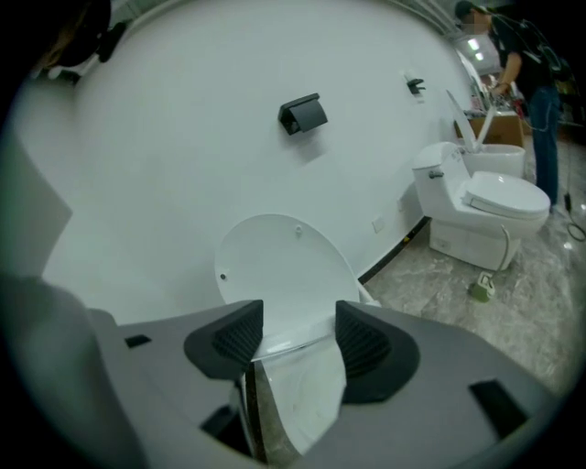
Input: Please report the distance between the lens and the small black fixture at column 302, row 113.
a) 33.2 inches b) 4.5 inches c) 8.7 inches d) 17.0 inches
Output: d) 17.0 inches
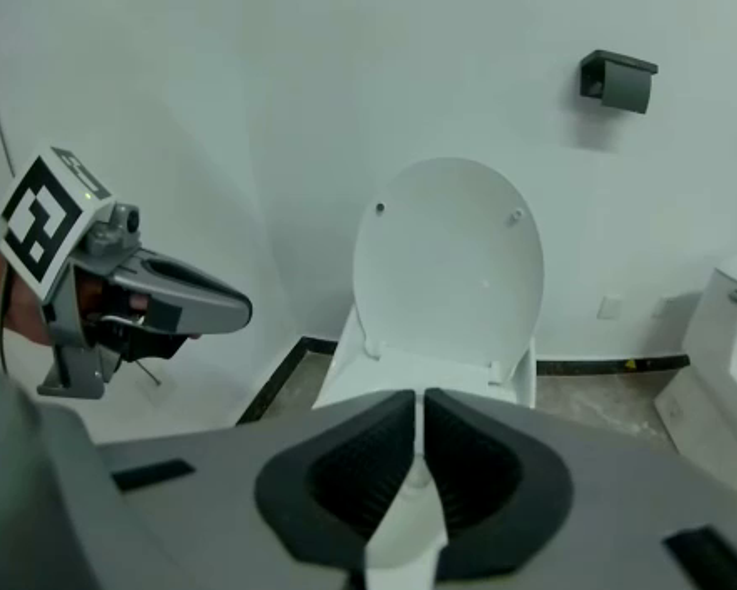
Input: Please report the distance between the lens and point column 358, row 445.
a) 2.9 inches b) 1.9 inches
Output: a) 2.9 inches
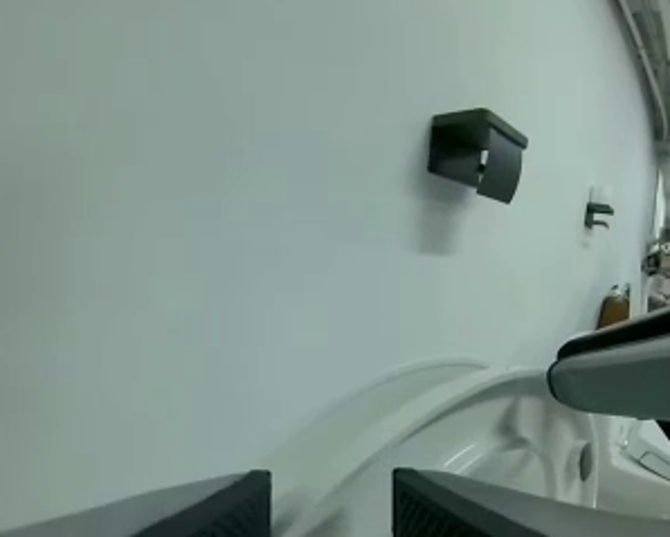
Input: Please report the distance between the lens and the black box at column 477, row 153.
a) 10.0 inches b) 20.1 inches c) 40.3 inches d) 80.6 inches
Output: b) 20.1 inches
